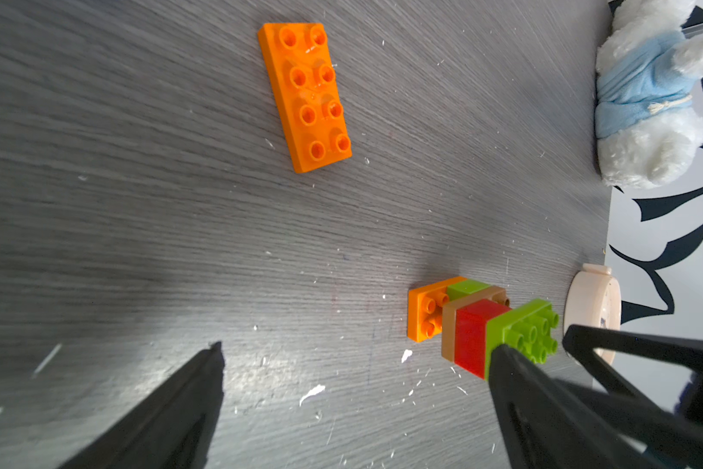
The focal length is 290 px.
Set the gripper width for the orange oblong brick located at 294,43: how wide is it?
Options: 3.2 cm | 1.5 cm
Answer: 3.2 cm
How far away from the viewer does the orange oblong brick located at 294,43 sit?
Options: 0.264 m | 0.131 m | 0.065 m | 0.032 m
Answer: 0.131 m
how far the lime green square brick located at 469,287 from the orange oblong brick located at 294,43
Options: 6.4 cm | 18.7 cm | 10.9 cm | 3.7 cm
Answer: 18.7 cm
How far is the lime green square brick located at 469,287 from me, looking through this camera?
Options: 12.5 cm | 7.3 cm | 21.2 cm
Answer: 21.2 cm
